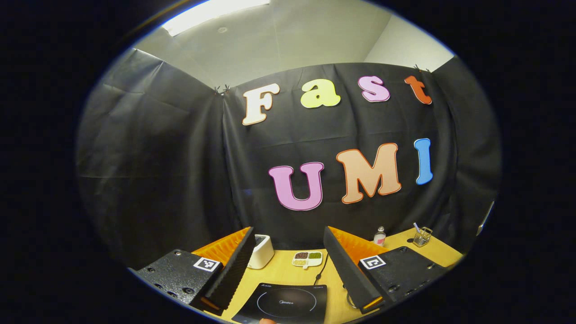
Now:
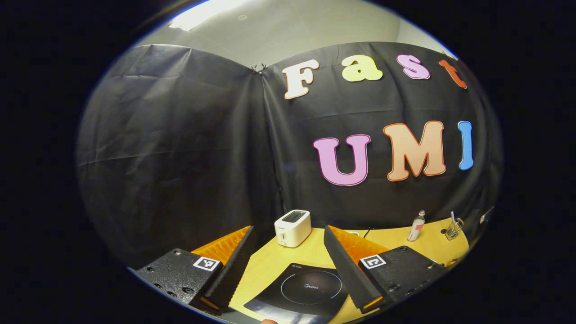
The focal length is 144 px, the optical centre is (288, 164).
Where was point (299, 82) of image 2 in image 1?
[258, 107]
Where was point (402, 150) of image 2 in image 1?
[355, 175]
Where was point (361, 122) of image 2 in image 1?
[315, 150]
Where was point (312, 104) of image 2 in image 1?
[268, 131]
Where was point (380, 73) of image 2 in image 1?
[337, 98]
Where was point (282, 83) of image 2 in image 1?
[241, 107]
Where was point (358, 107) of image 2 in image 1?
[313, 135]
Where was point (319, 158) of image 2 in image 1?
[275, 185]
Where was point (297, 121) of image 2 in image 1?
[253, 148]
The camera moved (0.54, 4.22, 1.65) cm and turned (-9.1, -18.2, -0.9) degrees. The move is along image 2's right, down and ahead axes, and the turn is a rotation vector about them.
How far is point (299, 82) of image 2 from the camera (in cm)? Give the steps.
Same point in image 1: (258, 107)
Lens distortion: too large to triangulate
Estimated depth ~ 76.6 cm
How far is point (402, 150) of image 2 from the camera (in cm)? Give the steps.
Same point in image 1: (355, 175)
Lens distortion: too large to triangulate
Estimated depth ~ 52.1 cm
